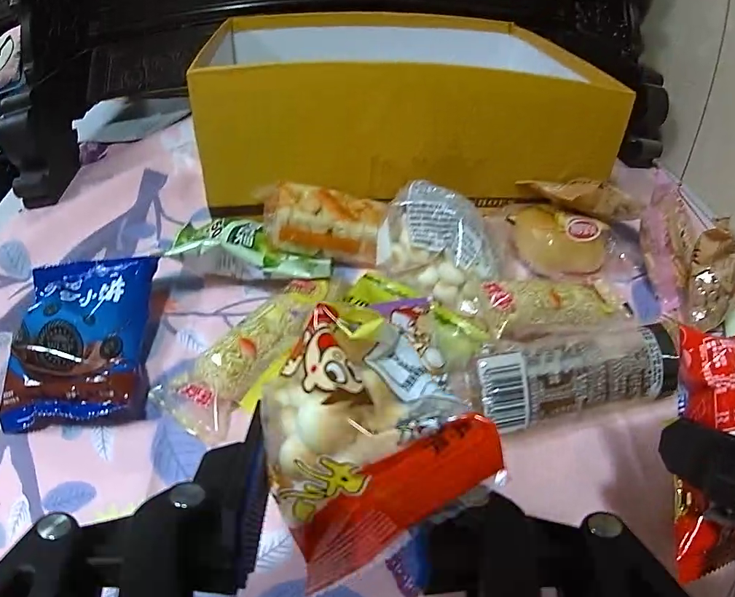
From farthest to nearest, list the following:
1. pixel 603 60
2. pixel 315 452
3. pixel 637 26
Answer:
pixel 603 60 > pixel 637 26 > pixel 315 452

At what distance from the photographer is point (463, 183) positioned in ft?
1.037

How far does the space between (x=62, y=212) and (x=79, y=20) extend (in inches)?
10.84

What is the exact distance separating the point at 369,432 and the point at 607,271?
28.1cm

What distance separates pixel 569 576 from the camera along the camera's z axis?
64 millimetres

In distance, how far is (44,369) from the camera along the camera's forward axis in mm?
189

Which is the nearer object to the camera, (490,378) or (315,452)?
(315,452)

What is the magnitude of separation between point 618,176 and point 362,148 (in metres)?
0.315

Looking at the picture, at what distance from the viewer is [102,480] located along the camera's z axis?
0.175m

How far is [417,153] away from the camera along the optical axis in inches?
11.56

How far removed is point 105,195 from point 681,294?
45.9 cm

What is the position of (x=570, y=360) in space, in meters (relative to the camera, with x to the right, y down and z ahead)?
(0.101, 0.030, 0.205)

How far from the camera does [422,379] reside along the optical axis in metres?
0.103

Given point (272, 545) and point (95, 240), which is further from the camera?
point (95, 240)

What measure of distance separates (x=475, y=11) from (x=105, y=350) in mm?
554

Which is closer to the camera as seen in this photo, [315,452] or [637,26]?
[315,452]

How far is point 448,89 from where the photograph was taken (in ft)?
0.860

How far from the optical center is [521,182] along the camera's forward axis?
0.314m

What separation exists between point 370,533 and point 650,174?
530 millimetres

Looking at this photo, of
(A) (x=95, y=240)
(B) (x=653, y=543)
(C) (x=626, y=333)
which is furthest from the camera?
(A) (x=95, y=240)

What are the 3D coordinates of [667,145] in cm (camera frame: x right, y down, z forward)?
(39.4, -19.5, 46.0)

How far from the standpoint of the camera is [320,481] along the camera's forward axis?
8.3 centimetres

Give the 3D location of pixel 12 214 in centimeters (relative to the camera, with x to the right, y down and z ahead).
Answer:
(-34.9, -8.5, 33.5)
